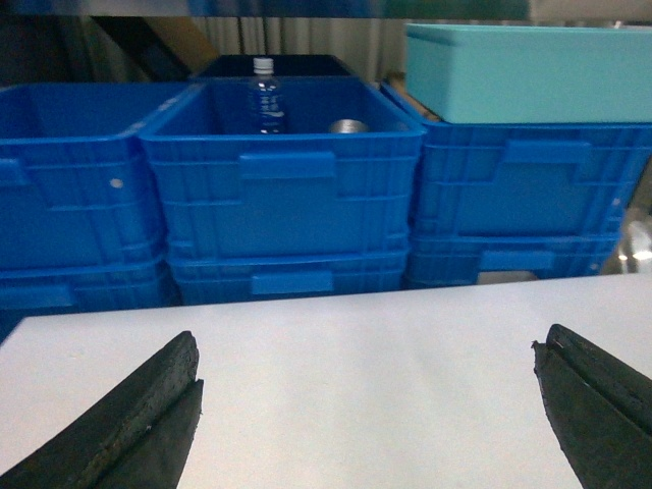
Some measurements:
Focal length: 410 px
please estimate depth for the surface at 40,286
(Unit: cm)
49cm
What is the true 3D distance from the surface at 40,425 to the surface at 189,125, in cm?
42cm
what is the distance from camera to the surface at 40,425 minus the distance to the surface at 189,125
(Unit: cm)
-23cm
